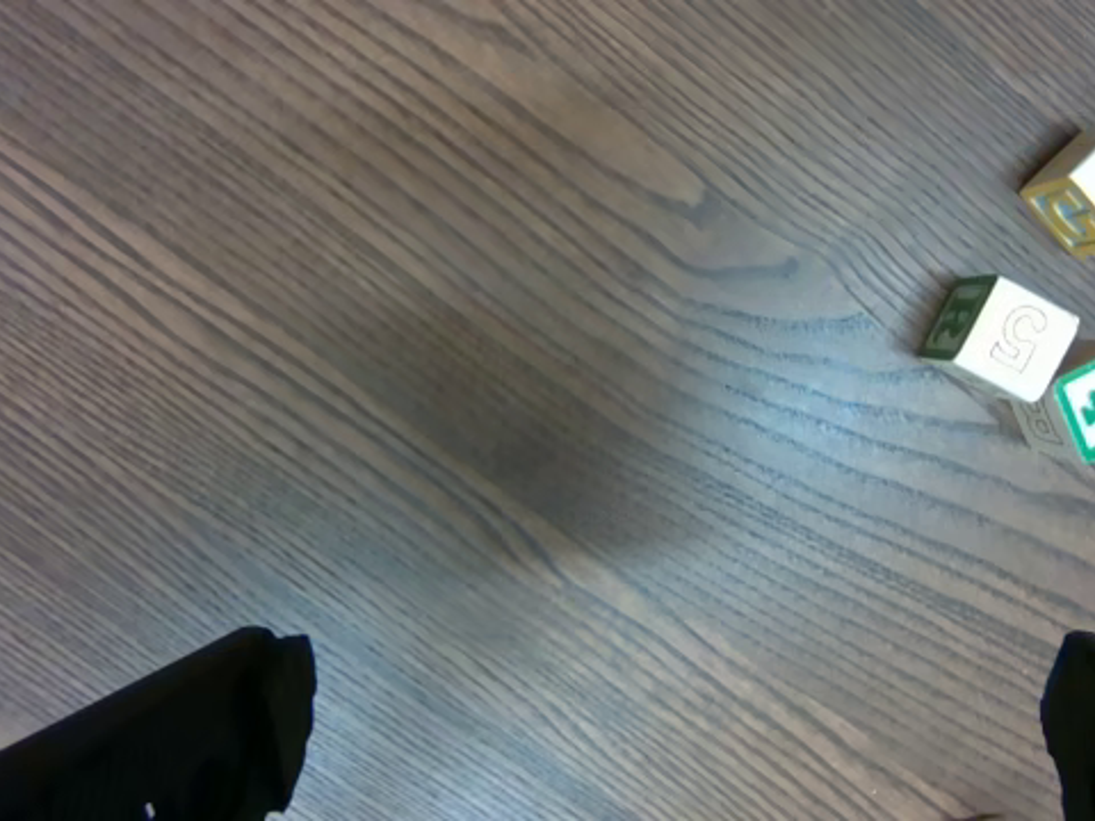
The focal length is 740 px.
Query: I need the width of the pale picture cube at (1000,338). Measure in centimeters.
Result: About 4 centimeters.
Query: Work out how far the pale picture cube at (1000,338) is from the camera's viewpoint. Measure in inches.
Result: About 9 inches.
